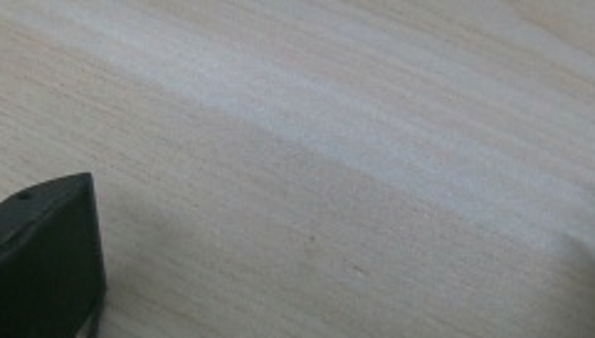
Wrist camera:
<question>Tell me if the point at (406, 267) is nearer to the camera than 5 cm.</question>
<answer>no</answer>
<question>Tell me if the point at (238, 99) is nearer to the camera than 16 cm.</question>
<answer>yes</answer>
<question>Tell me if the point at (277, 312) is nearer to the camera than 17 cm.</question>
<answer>yes</answer>
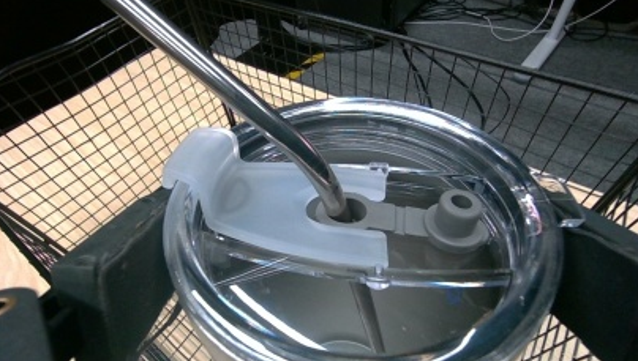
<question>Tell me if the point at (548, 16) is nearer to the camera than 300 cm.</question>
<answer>yes</answer>
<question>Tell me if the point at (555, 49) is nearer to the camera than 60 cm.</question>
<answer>no</answer>
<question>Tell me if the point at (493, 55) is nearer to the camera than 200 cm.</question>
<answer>yes</answer>
